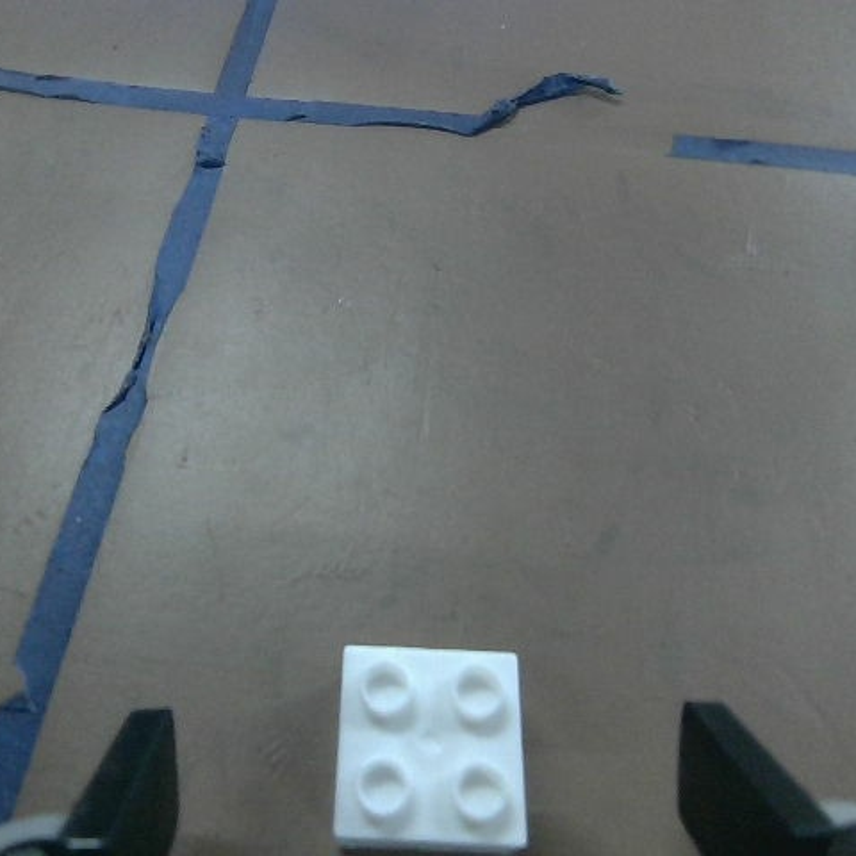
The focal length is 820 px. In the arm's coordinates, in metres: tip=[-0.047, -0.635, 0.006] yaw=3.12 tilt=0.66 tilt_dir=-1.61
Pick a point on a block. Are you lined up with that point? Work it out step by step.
Block: at (432, 762)
Spot straight below the gripper: (424, 732)
Gap right in the picture ≈ -0.001 m
Gap up in the picture ≈ -0.009 m
Picture right, in the arm's axes = (cos(yaw), sin(yaw)) = (cos(3.12), sin(3.12)) = (-1.000, 0.022)
Picture up, in the arm's axes = (-sin(yaw), cos(yaw)) = (-0.022, -1.000)
Move = gap right × picture right + gap up × picture up = -0.001 × (-1.000, 0.022) + (-0.009) × (-0.022, -1.000) = (0.001, 0.009) m
New position = tip + move = (-0.047, -0.635) + (0.001, 0.009) = (-0.046, -0.626) m
Length of the move = √(0.001² + 0.009²) = 0.009 m
Lined up (within 0.02 m)? 0.009 < 0.02, so yes
